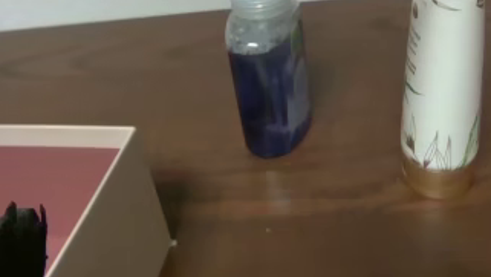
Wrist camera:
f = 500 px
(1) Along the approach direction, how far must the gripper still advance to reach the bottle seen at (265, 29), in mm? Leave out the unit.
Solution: 236
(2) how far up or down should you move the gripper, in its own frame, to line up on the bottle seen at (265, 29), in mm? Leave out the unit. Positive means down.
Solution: 39
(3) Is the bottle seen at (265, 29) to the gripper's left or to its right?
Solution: left
